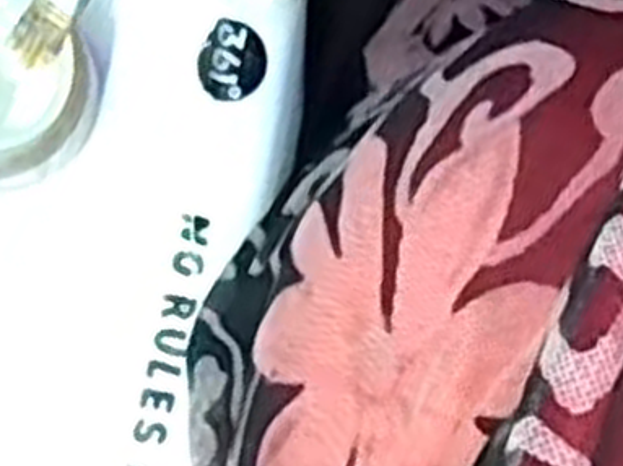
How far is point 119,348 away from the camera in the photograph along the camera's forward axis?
0.505 meters

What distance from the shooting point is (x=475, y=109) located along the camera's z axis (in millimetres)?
365

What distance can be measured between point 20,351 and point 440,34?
23.7cm

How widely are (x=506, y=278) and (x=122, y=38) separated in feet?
0.801

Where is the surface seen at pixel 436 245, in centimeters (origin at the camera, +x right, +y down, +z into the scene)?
(3.4, 0.3, 34.9)

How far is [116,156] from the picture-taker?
1.673 feet

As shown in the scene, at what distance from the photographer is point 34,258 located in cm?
50.6

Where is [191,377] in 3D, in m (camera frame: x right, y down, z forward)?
(-0.047, 0.056, 0.501)

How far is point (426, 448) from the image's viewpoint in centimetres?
32.9

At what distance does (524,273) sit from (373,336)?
4.9 centimetres

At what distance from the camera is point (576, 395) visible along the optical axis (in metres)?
0.254

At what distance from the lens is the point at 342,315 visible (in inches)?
14.37

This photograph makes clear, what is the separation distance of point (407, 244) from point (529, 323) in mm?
50

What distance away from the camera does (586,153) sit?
33.2cm

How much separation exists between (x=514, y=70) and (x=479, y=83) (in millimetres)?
12

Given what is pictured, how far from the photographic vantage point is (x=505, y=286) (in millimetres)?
328

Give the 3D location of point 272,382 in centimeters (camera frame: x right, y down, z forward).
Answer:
(-1.2, 4.4, 38.4)
